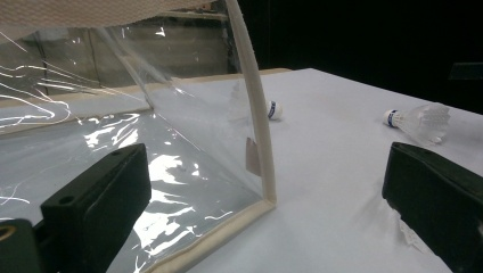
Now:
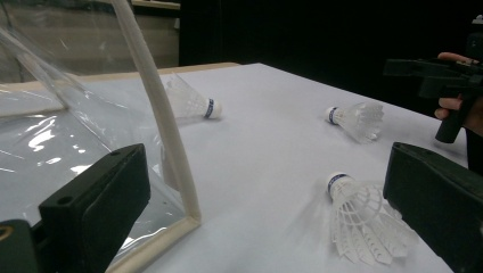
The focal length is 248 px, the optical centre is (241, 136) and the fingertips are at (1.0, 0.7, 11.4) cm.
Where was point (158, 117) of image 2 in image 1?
[254, 111]
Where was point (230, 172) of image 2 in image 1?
[296, 166]
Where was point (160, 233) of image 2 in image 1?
[243, 210]
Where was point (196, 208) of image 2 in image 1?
[273, 192]
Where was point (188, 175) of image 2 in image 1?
[271, 162]
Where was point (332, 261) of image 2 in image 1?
[399, 248]
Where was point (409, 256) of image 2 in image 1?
out of view
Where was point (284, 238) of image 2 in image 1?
[351, 224]
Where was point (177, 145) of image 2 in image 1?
[265, 134]
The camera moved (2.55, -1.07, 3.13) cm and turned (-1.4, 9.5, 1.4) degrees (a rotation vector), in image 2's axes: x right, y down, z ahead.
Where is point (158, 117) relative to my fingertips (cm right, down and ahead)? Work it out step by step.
Match in image 1: (254, 111)
Lens distortion: small
Corrected for the turn = (254, 111) rotated by (1.4, -9.5, -1.4) degrees = (212, 105)
Shift in x = 212 − 158 = 54 px
Pixels from centre = 212 − 241 = -29 px
Depth = (focal length × move right − pixels from centre × move ahead) ÷ shift = (248 × 2.55 − (-29) × 3.13) ÷ 54 = (632.4 − (-90.77)) ÷ 54 = 723.17 ÷ 54 = 13.4 cm
Right of the camera = (x − centre x) × depth ÷ focal length = (158 − 241) × 13.4 ÷ 248 = -4.5 cm
Down from the camera = (y − centre y) × depth ÷ focal length = (117 − 136) × 13.4 ÷ 248 = -1.0 cm
From the fingertips = (right, down, depth) − fingertips = (-4.5, -1.0, 13.4) − (1.0, 0.7, 11.4) = (-5.5, -1.7, 2.0) cm
Between the fingers? no
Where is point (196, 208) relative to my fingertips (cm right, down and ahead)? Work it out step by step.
Match in image 1: (273, 192)
Lens distortion: small
Corrected for the turn = (273, 192) rotated by (1.4, -9.5, -1.4) degrees = (233, 185)
Shift in x = 233 − 196 = 37 px
Pixels from centre = 233 − 241 = -8 px
Depth = (focal length × move right − pixels from centre × move ahead) ÷ shift = (248 × 2.55 − (-8) × 3.13) ÷ 37 = (632.4 − (-25.04)) ÷ 37 = 657.44 ÷ 37 = 17.8 cm
Right of the camera = (x − centre x) × depth ÷ focal length = (196 − 241) × 17.8 ÷ 248 = -3.2 cm
Down from the camera = (y − centre y) × depth ÷ focal length = (208 − 136) × 17.8 ÷ 248 = 5.2 cm
From the fingertips = (right, down, depth) − fingertips = (-3.2, 5.2, 17.8) − (1.0, 0.7, 11.4) = (-4.2, 4.5, 6.4) cm
Between the fingers? no
